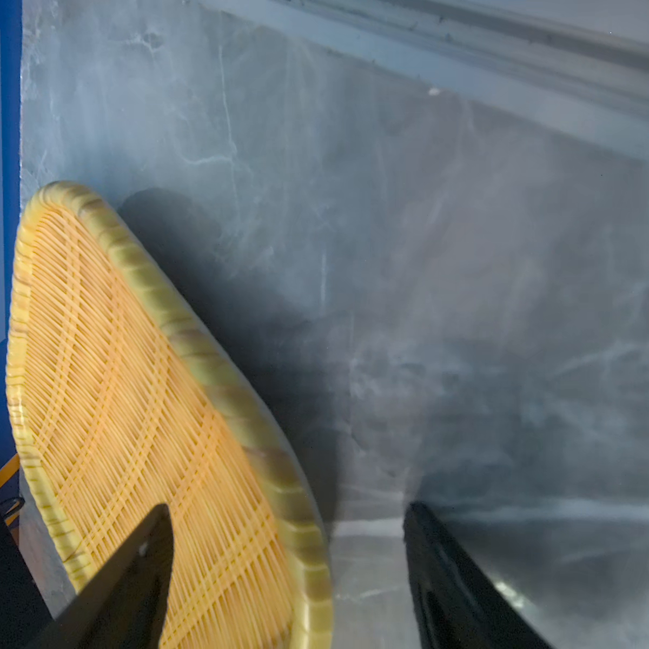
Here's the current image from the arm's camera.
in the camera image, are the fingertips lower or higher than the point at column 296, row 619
higher
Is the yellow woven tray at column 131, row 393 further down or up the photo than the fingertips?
up
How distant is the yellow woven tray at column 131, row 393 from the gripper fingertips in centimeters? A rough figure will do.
11
